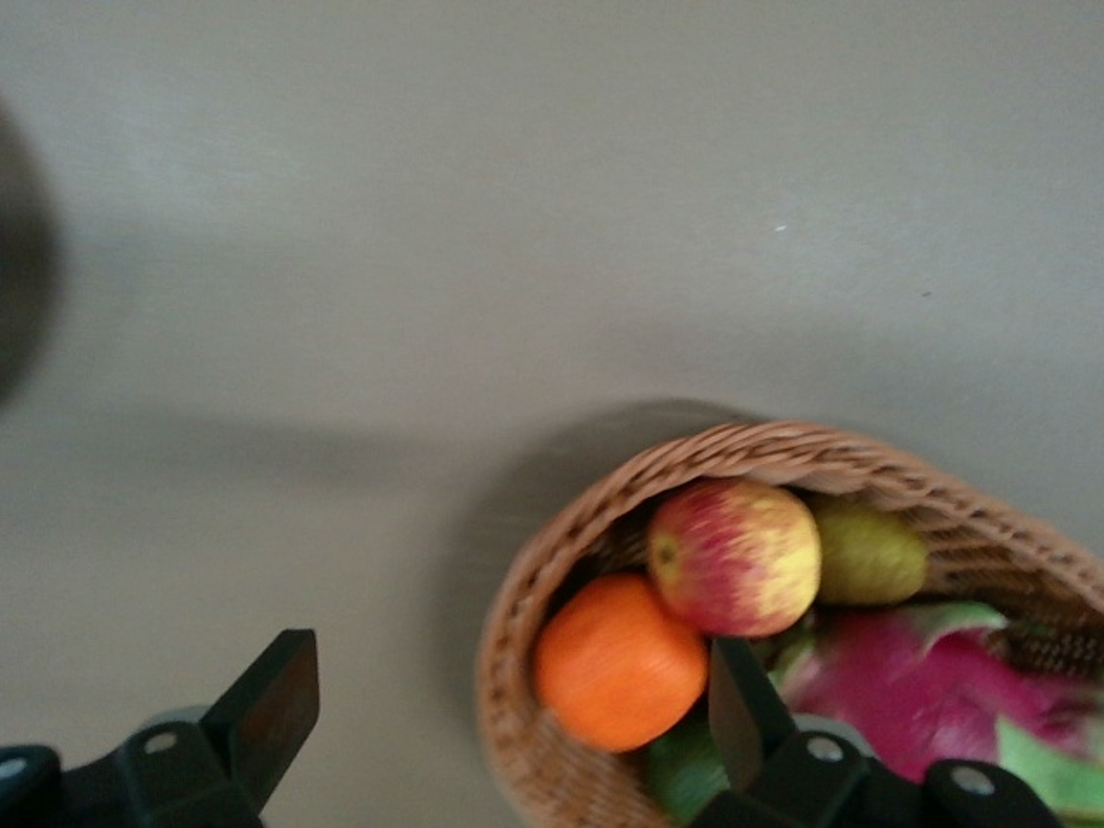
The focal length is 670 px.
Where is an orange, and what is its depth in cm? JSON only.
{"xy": [621, 663], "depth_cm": 27.7}
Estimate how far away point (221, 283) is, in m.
0.30
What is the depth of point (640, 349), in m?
0.32
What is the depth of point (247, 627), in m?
0.34
